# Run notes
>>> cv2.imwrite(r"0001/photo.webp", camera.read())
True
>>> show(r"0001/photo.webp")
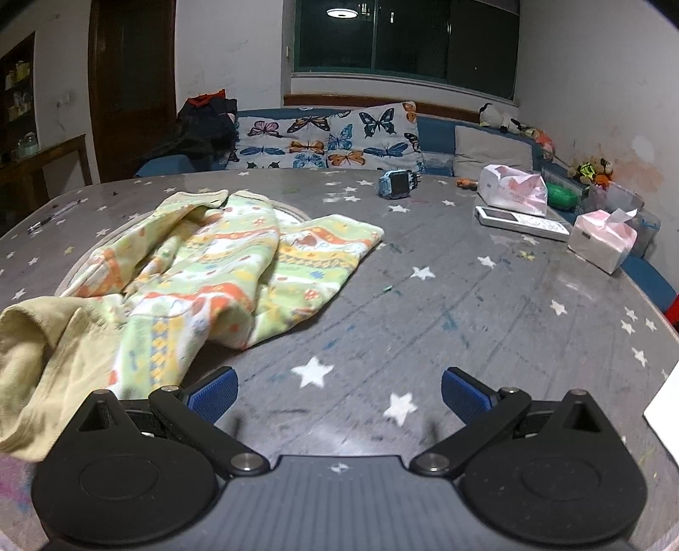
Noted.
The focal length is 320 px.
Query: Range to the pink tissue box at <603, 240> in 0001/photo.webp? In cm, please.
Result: 32cm.
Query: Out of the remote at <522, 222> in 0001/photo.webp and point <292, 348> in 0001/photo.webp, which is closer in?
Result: Point <292, 348> in 0001/photo.webp.
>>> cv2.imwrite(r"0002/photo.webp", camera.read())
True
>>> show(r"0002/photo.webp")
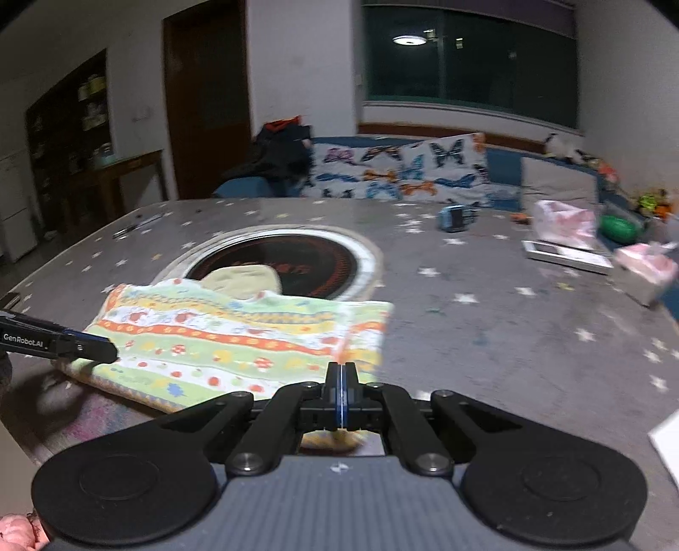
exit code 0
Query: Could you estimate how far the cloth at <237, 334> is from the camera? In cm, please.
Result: 25cm.
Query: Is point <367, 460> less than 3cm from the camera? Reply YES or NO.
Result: NO.
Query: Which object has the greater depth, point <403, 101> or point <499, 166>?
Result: Point <403, 101>.
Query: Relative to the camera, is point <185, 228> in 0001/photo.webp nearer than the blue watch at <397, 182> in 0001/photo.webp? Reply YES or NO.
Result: YES.
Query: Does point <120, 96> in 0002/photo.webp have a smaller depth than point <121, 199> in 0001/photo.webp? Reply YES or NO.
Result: NO.
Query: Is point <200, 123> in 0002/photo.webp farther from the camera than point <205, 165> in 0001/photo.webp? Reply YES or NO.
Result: YES.
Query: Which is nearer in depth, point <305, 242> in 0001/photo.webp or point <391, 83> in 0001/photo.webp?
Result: Point <305, 242> in 0001/photo.webp.
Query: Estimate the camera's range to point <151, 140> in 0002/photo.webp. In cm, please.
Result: 229cm.
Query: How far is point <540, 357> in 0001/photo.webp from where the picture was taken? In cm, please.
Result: 21cm.
